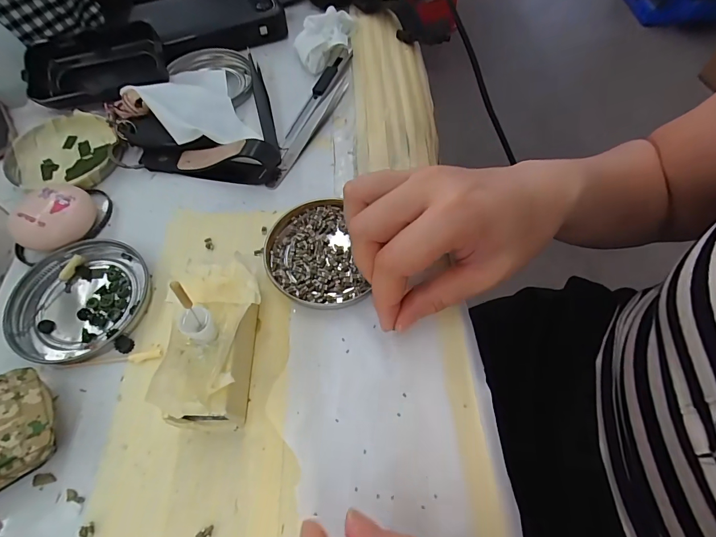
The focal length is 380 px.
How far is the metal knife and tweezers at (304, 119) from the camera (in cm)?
30.5
